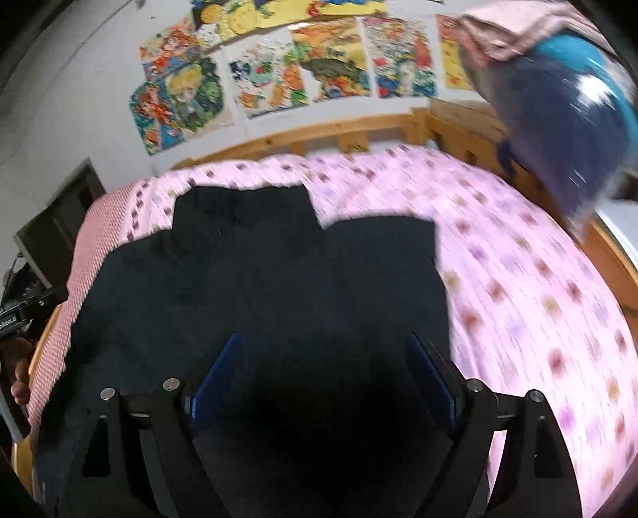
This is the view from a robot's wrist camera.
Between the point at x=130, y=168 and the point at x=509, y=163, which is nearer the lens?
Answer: point at x=509, y=163
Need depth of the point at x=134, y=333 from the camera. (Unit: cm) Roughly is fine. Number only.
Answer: 25
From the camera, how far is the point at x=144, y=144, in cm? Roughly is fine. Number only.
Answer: 88
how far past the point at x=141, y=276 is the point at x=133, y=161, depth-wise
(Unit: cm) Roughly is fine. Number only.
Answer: 64
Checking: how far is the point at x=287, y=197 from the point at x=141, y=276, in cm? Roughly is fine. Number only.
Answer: 26
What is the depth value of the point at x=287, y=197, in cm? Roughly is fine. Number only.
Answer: 37
